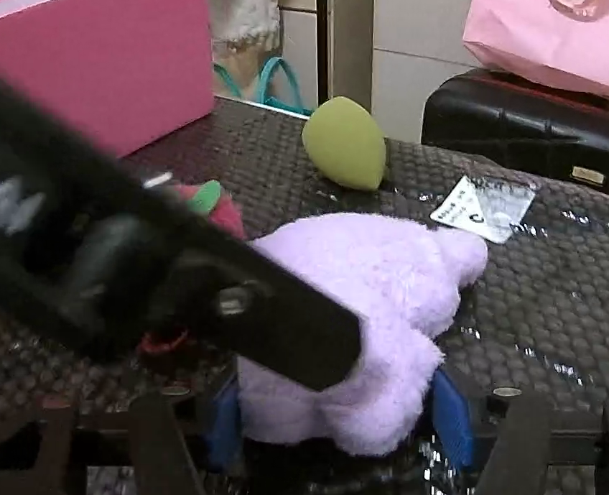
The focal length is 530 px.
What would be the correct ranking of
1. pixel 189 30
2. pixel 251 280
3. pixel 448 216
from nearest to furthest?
pixel 251 280, pixel 448 216, pixel 189 30

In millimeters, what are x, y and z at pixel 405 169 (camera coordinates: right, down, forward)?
(55, -43, 291)

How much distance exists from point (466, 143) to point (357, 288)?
708 mm

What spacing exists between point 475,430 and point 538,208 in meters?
0.18

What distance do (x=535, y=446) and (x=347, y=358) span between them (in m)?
0.04

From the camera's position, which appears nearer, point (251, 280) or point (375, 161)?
point (251, 280)

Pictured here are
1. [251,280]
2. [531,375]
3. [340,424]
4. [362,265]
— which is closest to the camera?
[251,280]

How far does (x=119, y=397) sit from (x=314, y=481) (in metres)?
0.08

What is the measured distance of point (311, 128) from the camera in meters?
0.28

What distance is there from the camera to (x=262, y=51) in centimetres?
125.4

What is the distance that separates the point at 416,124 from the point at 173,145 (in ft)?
2.66

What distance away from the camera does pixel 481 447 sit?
0.10 m

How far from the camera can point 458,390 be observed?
11.2cm

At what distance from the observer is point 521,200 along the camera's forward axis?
0.26 m

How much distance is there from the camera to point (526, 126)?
0.71m

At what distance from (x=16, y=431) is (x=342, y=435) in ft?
0.25

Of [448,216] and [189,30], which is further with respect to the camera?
[189,30]

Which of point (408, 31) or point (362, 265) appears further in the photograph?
point (408, 31)

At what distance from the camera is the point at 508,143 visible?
738 millimetres

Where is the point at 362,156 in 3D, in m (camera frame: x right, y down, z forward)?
(0.029, -0.047, 0.271)

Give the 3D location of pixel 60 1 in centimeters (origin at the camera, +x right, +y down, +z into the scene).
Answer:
(-13.0, -12.9, 24.1)

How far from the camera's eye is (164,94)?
0.33 metres

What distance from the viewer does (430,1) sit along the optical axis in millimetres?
901
